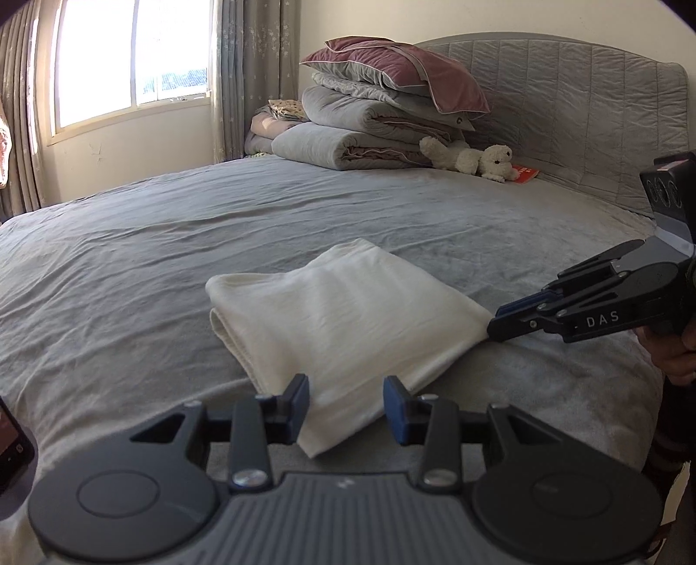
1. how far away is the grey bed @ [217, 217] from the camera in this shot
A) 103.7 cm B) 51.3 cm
B
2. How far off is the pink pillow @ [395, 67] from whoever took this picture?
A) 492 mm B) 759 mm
B
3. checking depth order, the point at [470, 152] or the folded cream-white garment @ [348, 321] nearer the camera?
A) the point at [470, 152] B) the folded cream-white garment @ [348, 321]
B
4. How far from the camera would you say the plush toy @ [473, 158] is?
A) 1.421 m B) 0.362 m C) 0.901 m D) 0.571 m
C
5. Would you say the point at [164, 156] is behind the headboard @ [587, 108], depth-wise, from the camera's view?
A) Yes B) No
A
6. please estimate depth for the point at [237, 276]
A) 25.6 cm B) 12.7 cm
A
